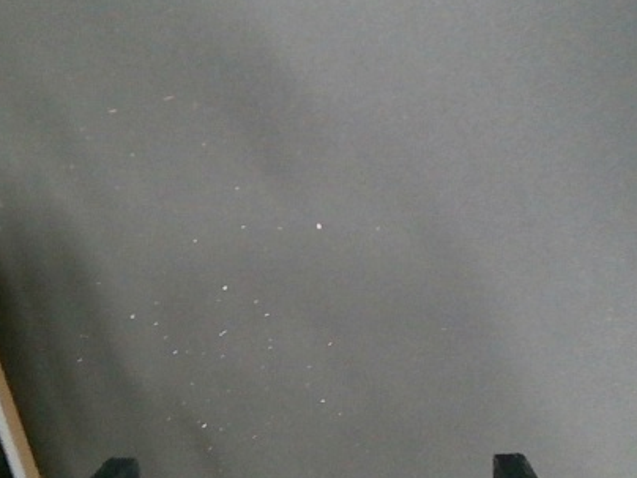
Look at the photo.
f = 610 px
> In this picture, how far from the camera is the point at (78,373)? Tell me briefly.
It's about 33.5 cm away.
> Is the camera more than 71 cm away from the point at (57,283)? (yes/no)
No
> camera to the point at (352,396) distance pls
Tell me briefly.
That's 31.7 cm.
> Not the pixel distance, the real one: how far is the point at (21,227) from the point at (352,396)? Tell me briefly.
19.0 cm
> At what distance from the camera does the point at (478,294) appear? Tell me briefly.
Somewhere near 29.6 cm.
